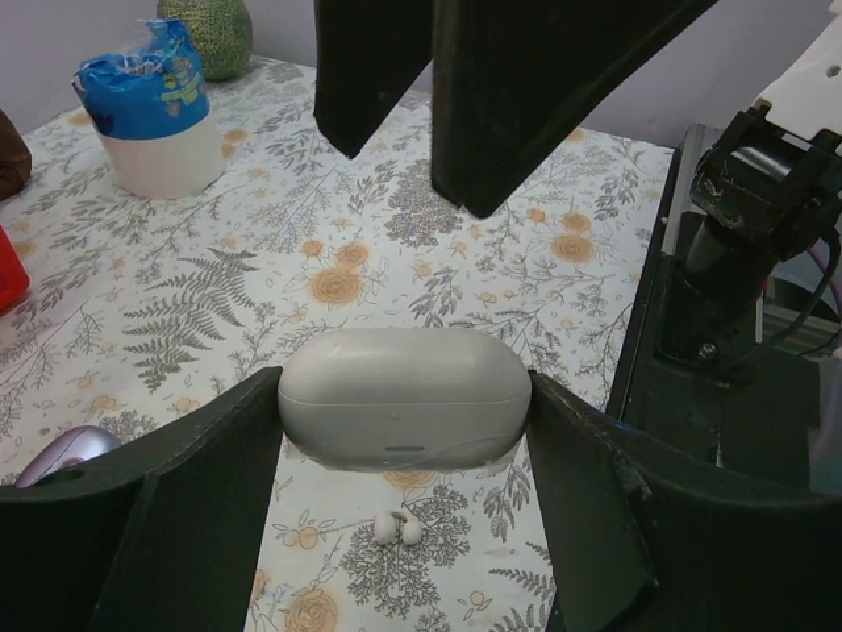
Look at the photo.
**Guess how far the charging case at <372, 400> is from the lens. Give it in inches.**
Maybe 4.9 in.

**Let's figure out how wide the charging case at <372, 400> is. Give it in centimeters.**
3.6 cm wide.

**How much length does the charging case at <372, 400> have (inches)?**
Around 2.5 in, longest side.

